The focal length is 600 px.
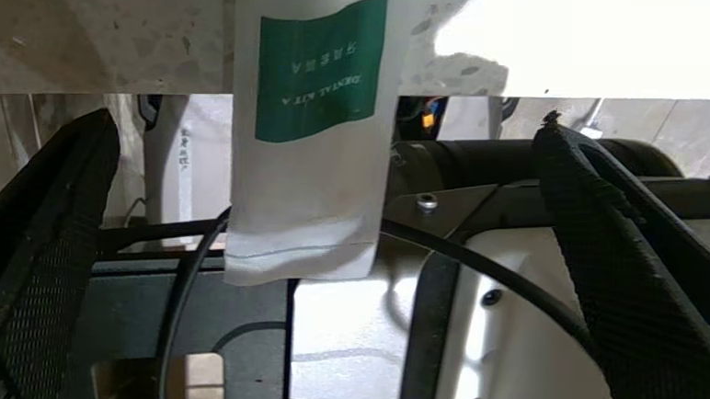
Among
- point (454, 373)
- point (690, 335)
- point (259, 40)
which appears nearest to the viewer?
point (690, 335)

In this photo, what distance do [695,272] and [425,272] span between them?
0.16m

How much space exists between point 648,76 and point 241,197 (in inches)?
4.06

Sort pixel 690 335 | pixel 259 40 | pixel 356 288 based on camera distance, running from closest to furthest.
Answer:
1. pixel 690 335
2. pixel 259 40
3. pixel 356 288

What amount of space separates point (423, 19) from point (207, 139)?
31.03 inches

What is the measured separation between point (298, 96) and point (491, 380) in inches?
8.65

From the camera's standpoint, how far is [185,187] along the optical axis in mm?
947

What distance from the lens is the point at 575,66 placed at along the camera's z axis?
0.480ft

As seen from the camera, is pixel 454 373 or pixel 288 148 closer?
pixel 288 148

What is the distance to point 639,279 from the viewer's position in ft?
0.34

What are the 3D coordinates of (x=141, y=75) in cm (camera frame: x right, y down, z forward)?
(-4.6, -2.7, 12.2)

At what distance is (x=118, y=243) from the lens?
0.24 metres

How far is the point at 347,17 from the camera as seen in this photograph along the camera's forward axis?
0.11m

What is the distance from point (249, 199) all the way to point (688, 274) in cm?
8.4

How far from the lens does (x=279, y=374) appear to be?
26.1 centimetres

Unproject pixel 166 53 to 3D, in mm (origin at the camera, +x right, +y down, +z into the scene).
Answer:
(-40, -31, 120)

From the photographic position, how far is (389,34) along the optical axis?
0.12m

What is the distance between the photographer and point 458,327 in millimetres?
284

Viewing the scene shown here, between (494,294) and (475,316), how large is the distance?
1.3 centimetres

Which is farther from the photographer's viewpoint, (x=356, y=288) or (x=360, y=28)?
(x=356, y=288)

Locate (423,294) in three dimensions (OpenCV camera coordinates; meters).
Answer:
(0.028, 0.040, 0.265)

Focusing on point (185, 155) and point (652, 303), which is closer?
point (652, 303)

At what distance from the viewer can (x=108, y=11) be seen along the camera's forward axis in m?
0.11
